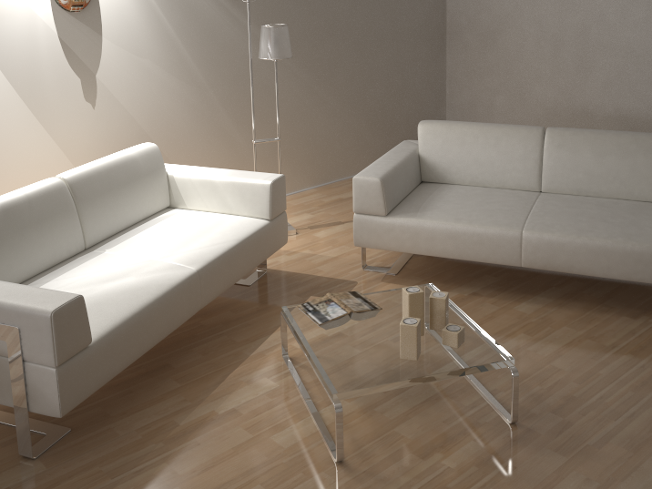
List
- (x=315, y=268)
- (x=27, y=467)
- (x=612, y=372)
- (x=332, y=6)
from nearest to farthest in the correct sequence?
(x=27, y=467)
(x=612, y=372)
(x=315, y=268)
(x=332, y=6)

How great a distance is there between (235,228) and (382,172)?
827 mm

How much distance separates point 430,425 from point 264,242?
1391 millimetres

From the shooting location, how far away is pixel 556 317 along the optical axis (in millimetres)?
3881

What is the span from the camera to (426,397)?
3272 millimetres

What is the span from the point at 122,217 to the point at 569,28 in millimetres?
3594

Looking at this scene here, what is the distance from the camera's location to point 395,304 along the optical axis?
11.4 ft

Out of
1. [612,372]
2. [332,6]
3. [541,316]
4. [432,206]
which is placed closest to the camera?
[612,372]

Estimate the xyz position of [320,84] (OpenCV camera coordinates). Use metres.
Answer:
(-0.04, -1.17, 5.77)

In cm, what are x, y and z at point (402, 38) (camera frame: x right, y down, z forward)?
(62, -164, 622)

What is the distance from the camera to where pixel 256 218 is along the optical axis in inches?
164

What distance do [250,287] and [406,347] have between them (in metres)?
1.47

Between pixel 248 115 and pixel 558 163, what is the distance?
7.04ft

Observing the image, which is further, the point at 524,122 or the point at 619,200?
the point at 524,122

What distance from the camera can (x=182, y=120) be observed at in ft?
16.6

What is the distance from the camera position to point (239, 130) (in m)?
5.38

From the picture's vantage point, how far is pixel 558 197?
4.31m

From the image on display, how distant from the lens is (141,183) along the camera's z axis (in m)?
4.12

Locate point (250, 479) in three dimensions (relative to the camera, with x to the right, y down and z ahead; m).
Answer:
(-0.25, 0.77, 2.84)

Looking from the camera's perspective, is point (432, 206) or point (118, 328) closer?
point (118, 328)

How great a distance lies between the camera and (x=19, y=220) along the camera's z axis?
341cm

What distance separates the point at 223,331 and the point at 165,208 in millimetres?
850

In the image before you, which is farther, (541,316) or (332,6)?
(332,6)
